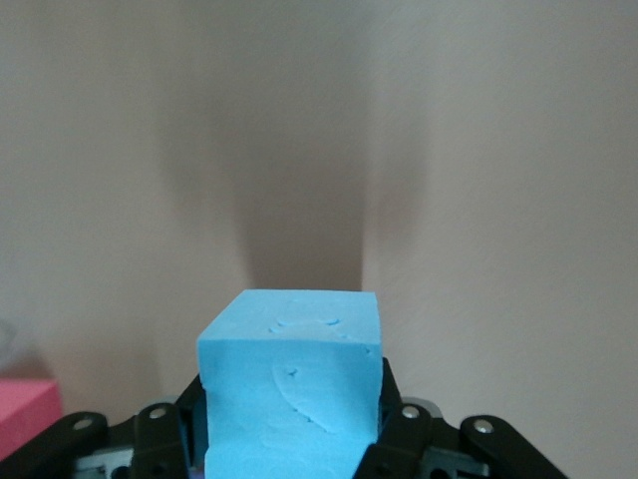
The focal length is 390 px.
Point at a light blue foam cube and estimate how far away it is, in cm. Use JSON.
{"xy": [291, 366], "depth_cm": 12.2}
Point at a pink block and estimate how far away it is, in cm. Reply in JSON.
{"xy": [30, 403], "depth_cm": 23.9}
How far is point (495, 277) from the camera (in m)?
0.215
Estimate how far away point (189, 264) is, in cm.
23.3
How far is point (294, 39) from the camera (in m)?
0.202
